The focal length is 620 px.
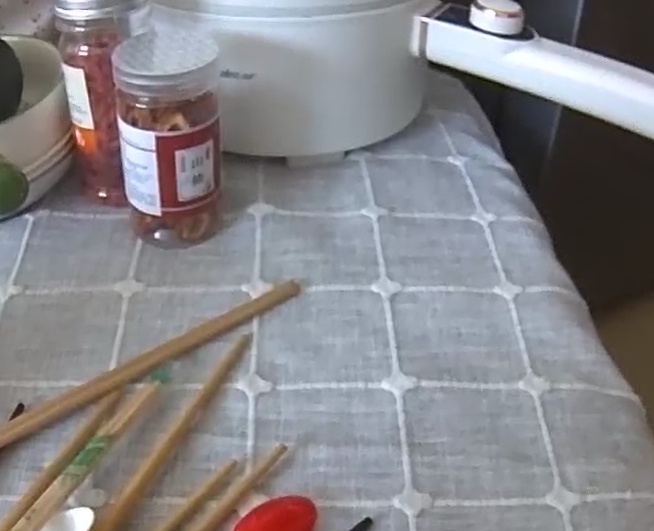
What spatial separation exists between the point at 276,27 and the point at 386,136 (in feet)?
0.430

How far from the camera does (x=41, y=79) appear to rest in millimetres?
462

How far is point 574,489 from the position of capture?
317 millimetres

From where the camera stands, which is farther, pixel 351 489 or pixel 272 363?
pixel 272 363

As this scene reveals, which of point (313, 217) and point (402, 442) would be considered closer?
point (402, 442)

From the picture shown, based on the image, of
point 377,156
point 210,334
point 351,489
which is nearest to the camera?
point 351,489

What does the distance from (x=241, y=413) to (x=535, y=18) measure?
1.478ft

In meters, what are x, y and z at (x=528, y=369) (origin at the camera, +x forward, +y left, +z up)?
(0.377, -0.109, -0.053)

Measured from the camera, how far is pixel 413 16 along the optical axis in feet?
1.551

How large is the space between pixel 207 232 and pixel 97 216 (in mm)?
77

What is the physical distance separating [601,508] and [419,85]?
1.113ft

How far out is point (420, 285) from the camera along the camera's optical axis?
42.4cm

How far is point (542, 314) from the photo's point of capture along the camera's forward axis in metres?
0.410

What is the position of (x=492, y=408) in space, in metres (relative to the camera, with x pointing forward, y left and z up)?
(0.355, -0.084, -0.070)

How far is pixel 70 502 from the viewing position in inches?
11.49

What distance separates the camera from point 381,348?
0.384 meters

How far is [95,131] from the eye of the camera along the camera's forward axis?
16.95 inches

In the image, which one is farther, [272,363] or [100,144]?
[100,144]

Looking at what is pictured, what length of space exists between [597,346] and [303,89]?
242 mm

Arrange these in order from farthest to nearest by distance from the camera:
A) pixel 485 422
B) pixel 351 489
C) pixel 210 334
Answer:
pixel 210 334, pixel 485 422, pixel 351 489

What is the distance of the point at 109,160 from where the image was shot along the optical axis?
443mm

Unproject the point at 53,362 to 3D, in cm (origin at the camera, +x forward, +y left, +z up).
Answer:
(35.9, 14.3, -4.9)

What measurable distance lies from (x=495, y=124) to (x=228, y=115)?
12.28 inches
